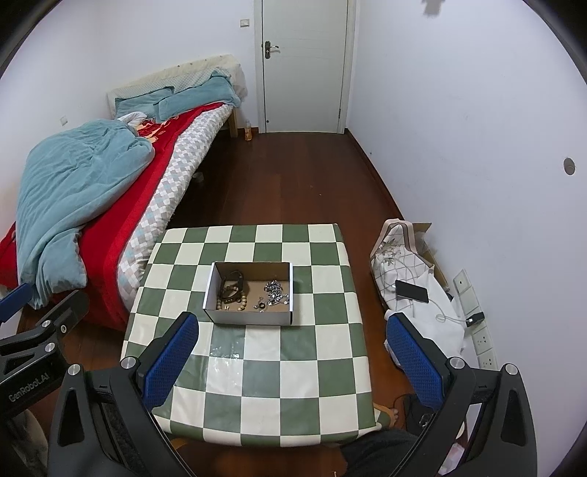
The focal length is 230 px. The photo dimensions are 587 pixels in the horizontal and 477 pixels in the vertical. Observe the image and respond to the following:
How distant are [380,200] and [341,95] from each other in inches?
51.46

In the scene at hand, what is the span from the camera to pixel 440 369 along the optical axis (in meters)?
0.063

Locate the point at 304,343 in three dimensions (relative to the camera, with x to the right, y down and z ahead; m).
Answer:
(0.026, 0.199, 0.450)

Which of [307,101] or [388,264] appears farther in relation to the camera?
[307,101]

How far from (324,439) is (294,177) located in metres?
1.604

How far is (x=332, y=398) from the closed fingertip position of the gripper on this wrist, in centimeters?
36.2

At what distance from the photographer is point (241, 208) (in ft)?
4.581

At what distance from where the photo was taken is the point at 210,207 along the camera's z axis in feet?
4.617

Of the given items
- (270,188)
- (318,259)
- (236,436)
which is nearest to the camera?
(236,436)

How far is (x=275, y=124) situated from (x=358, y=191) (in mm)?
1283

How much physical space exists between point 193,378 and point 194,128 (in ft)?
4.515

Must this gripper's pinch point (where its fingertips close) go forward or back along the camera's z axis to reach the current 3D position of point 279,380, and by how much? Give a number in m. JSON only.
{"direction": "forward", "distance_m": 0.267}

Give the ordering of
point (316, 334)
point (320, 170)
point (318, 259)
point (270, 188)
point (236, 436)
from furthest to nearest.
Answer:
point (320, 170) > point (270, 188) > point (318, 259) > point (316, 334) > point (236, 436)

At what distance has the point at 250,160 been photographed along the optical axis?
1.813 metres

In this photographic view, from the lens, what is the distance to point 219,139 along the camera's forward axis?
7.062 feet

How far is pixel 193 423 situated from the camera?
1.047ft

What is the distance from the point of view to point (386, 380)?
0.748 meters

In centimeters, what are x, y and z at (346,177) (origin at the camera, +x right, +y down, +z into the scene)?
(42.4, -56.4, 166.8)

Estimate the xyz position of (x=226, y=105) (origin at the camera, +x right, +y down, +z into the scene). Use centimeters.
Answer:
(-55.2, -121.3, 157.0)

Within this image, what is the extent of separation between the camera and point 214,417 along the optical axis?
33.6cm

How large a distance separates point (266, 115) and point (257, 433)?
2.482 metres

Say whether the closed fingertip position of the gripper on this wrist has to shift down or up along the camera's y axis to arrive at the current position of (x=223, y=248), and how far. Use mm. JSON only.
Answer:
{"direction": "up", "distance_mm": 38}

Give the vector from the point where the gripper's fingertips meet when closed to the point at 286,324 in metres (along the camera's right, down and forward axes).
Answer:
(-0.014, 0.128, 0.345)

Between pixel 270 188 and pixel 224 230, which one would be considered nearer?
pixel 224 230

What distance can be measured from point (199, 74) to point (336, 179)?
167.8 cm

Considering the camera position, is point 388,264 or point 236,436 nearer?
point 236,436

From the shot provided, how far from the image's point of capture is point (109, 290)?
0.512 meters
